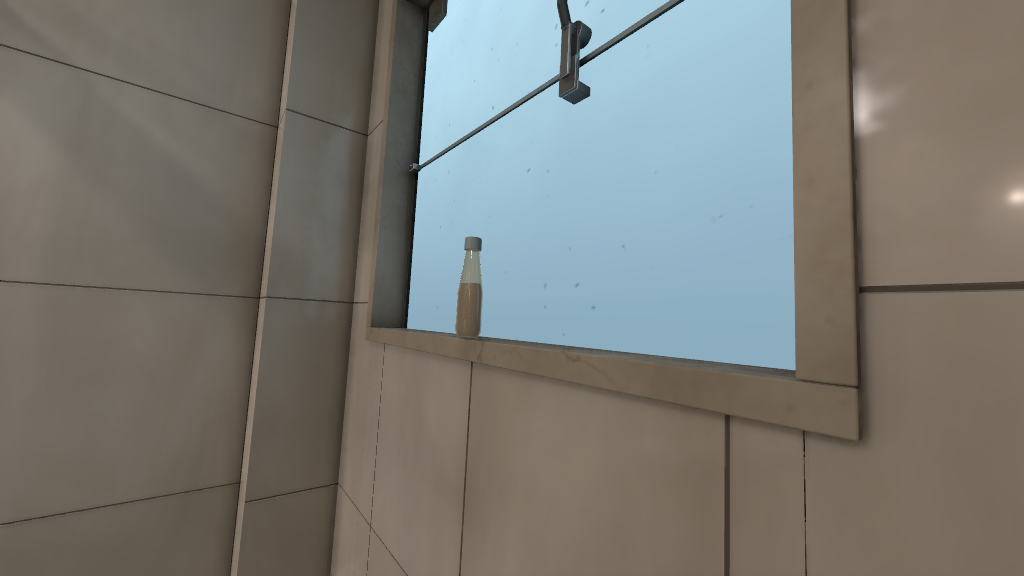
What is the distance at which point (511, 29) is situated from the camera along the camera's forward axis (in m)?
0.683

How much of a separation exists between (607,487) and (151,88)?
122.0 centimetres

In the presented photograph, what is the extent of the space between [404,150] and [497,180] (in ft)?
1.255

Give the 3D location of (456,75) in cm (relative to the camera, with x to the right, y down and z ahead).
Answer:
(-11.9, -45.6, 83.5)

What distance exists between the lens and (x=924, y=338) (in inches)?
8.11

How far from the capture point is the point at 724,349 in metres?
0.355

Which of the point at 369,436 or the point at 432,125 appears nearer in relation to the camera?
the point at 369,436

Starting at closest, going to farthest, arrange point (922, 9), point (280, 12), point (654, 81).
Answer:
point (922, 9), point (654, 81), point (280, 12)

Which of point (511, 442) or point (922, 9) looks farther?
point (511, 442)

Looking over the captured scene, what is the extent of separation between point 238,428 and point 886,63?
48.97 inches

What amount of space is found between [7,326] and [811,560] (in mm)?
1251

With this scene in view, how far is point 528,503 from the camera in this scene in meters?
0.431

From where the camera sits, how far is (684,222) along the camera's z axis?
39.7 cm

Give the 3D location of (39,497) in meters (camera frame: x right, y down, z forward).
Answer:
(-0.919, 0.407, 0.756)

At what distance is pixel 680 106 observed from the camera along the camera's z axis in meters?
0.413

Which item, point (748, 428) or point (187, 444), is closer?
point (748, 428)

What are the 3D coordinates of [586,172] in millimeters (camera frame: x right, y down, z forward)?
(98, -152, 510)

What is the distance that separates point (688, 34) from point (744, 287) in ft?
0.911

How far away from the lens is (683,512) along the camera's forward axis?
297 mm

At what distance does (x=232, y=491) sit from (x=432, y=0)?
4.236 ft

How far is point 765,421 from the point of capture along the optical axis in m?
0.253

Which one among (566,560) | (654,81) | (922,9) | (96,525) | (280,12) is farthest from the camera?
(280,12)

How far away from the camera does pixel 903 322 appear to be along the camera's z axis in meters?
0.213
